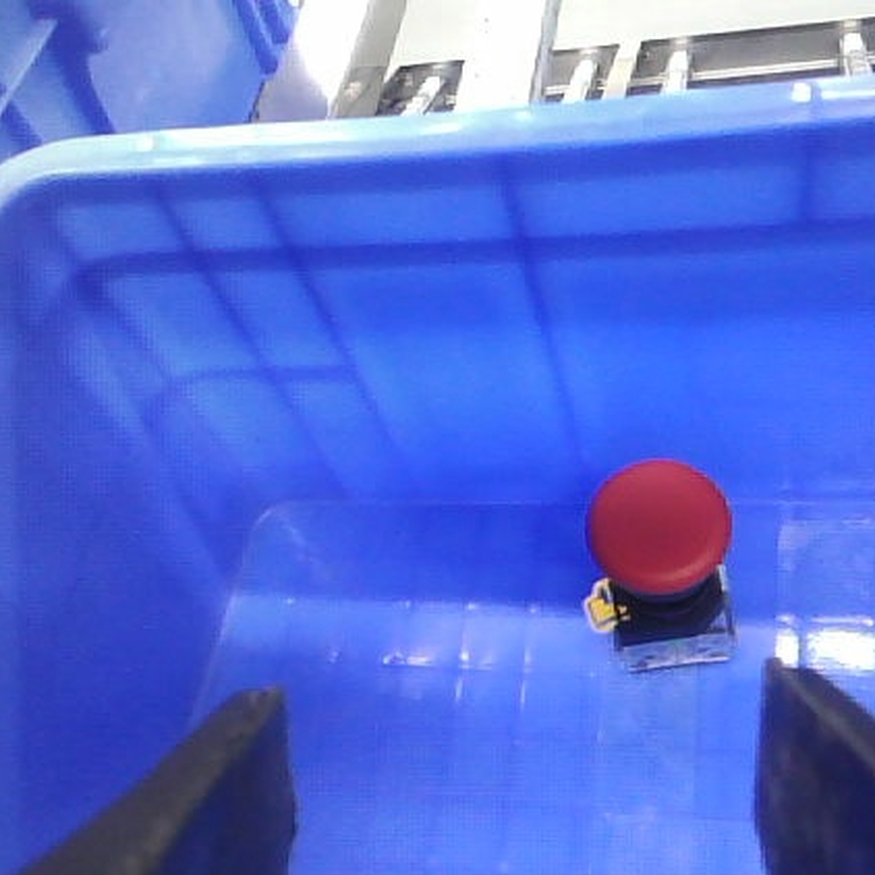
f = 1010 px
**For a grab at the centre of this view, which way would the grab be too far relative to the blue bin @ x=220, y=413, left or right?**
Right

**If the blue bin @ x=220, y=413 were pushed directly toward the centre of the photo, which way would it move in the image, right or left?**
Right

